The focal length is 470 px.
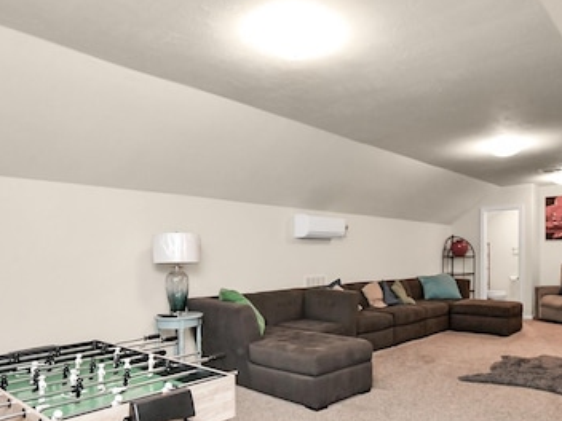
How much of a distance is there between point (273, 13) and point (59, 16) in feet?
3.61

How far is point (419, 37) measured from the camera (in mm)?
2711

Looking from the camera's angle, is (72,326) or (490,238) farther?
(490,238)

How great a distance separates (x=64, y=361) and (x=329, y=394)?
205 cm

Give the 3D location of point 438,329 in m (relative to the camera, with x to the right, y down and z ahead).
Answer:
(2.23, 1.69, 6.42)

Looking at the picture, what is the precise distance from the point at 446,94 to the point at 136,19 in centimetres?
230

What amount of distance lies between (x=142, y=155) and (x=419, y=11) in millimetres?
2445

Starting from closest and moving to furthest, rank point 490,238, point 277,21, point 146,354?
point 146,354 → point 277,21 → point 490,238

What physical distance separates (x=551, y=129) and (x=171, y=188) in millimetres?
3710

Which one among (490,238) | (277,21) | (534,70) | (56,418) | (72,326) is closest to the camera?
(56,418)

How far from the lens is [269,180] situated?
504cm

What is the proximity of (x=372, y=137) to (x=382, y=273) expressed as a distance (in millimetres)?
2745

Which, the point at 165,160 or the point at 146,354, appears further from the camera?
the point at 165,160

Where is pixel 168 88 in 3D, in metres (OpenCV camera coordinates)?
(-0.81, -0.86, 3.49)

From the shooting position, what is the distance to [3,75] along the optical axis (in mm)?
2913

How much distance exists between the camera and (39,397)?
1.56 metres

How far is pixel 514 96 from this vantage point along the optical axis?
364 centimetres

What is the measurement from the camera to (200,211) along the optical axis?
4770mm

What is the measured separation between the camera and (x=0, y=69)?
113 inches

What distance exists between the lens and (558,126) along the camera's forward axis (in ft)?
14.6

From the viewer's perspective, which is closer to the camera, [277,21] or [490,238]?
[277,21]

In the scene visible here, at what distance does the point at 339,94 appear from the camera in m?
3.68

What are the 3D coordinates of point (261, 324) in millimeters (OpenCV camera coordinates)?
(-180, 1048, 4167)
